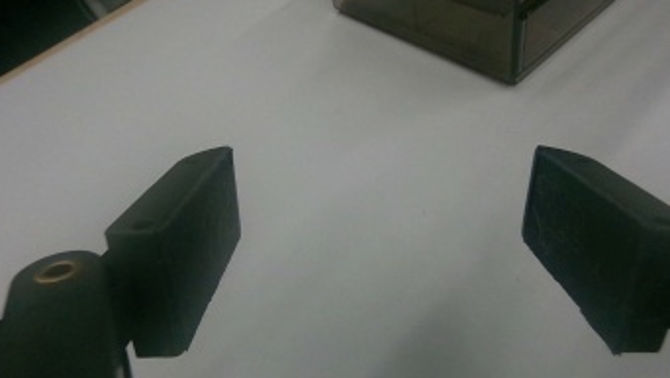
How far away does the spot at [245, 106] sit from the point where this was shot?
Measured from the camera, the spot at [245, 106] is 22.9cm away.
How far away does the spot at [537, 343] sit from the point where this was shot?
Measured from the camera, the spot at [537, 343] is 12.1cm away.
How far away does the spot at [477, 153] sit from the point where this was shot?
Measured from the camera, the spot at [477, 153] is 16.9cm away.
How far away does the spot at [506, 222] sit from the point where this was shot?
Measured from the camera, the spot at [506, 222] is 14.7cm away.
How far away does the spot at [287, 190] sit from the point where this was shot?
Measured from the camera, the spot at [287, 190] is 18.3cm away.
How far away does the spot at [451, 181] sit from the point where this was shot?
Measured from the camera, the spot at [451, 181] is 16.4cm away.
